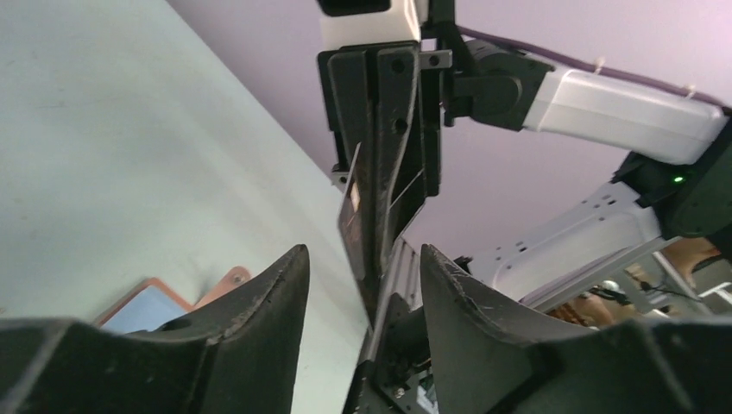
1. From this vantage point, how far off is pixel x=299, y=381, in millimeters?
347
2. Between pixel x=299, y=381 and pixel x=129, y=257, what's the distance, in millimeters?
185
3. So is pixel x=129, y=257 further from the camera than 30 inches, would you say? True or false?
False
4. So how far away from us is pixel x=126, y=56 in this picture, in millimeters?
461
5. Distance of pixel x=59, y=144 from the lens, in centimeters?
31.2
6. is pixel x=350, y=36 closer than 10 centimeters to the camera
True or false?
False
